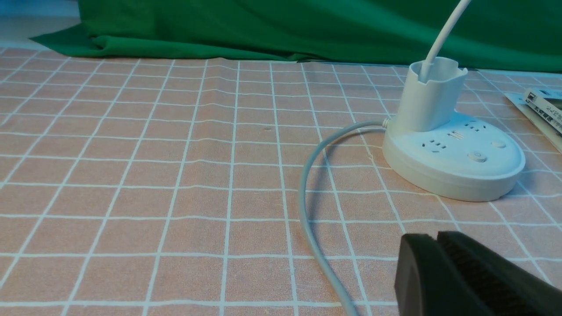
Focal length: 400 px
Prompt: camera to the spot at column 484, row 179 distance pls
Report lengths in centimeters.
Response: Roughly 35.3 cm.

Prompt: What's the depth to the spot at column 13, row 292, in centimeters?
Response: Maybe 25.6 cm.

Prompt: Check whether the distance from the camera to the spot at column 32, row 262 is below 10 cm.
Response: no

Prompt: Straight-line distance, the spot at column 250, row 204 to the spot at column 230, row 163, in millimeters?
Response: Looks like 63 mm.

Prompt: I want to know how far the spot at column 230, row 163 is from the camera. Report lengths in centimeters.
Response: Roughly 38.9 cm from the viewpoint.

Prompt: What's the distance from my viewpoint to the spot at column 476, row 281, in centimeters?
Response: The camera is 9.6 cm from the spot at column 476, row 281.

